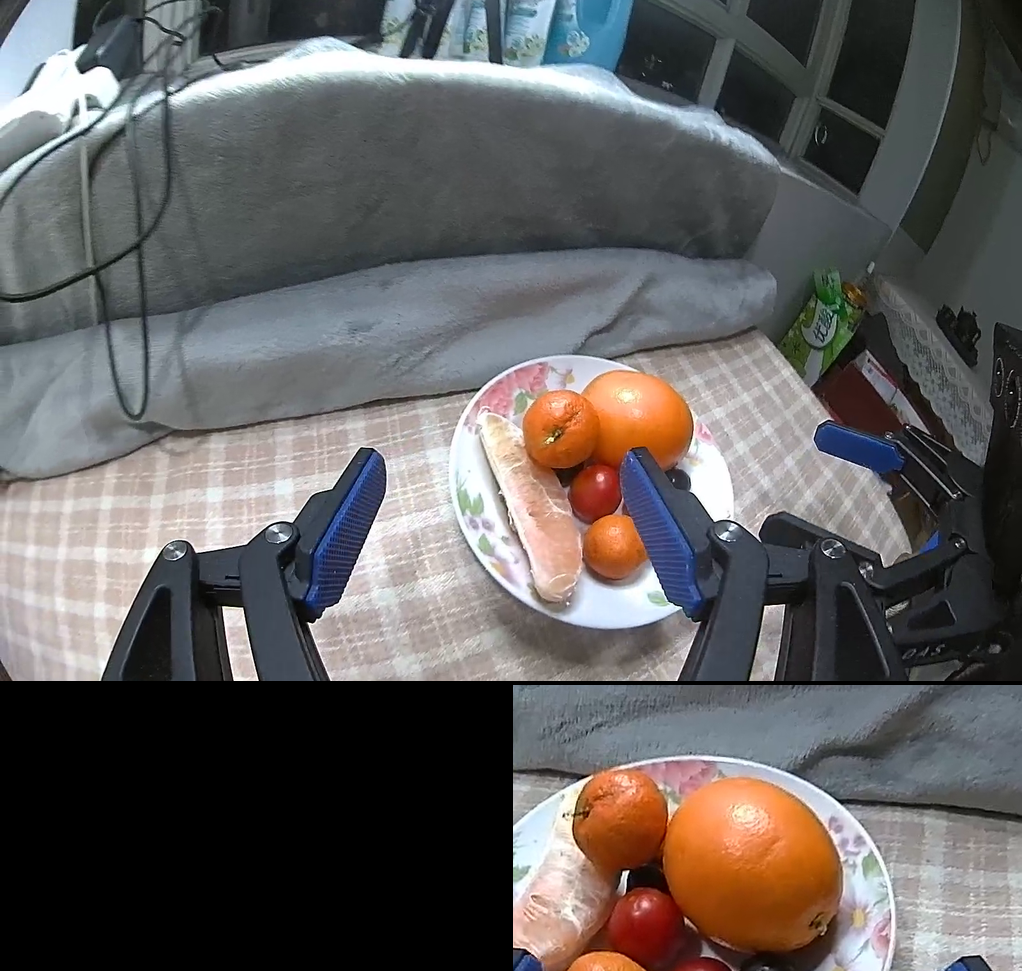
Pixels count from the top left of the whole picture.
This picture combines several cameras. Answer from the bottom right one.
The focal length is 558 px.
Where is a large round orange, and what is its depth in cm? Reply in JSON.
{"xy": [751, 864], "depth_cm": 19.0}
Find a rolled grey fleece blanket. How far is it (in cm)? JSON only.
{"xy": [823, 709], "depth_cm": 28.2}
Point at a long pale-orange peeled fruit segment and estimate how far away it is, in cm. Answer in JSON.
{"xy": [543, 916], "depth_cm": 21.1}
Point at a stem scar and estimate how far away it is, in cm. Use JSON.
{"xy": [581, 812], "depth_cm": 21.5}
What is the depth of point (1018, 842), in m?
0.266
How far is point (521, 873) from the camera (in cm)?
24.1
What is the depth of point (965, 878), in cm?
25.4
